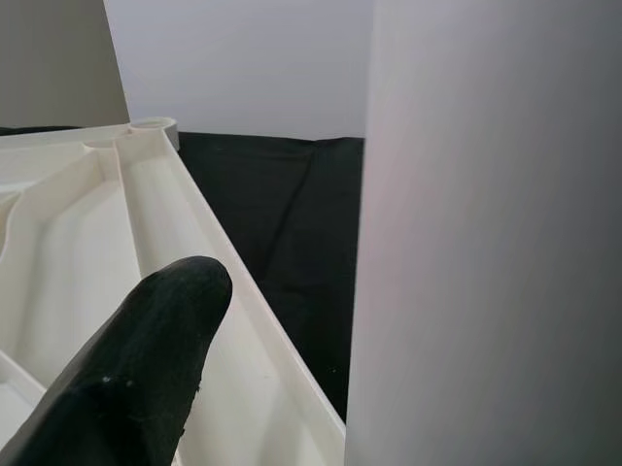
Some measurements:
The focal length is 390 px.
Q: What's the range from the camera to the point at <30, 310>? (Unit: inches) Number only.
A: 7.6
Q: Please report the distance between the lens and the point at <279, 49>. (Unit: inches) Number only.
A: 19.0
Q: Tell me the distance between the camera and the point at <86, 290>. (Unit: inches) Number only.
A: 8.1
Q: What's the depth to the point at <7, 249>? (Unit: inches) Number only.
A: 9.5
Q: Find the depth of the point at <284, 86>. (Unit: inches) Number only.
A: 19.7
